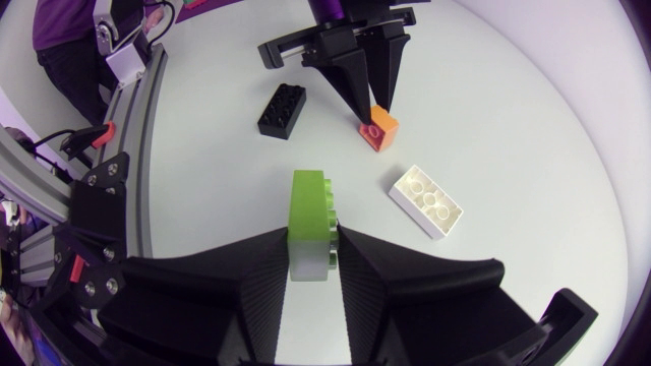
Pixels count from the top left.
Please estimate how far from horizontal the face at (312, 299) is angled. 0 degrees
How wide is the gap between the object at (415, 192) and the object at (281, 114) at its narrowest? 10.8 cm
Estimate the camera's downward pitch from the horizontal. 64 degrees
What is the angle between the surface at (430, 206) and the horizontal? 2 degrees
